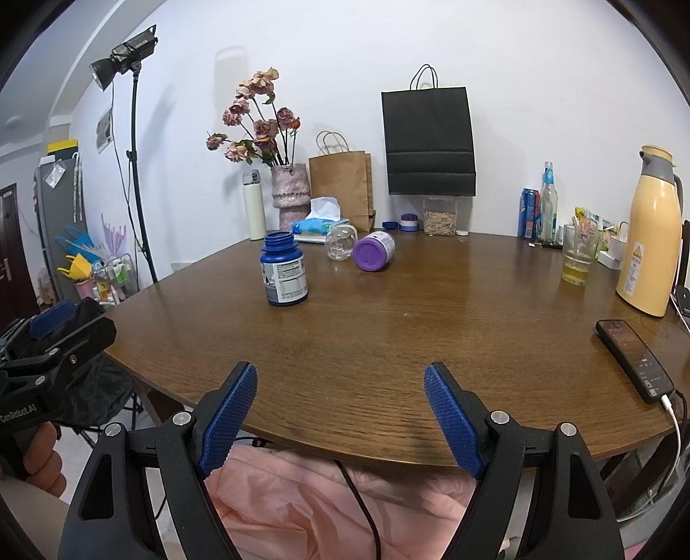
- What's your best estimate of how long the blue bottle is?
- about 10.4 cm
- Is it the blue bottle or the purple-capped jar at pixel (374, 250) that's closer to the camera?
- the blue bottle
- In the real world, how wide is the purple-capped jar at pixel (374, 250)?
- about 8.4 cm
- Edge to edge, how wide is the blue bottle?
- about 5.9 cm
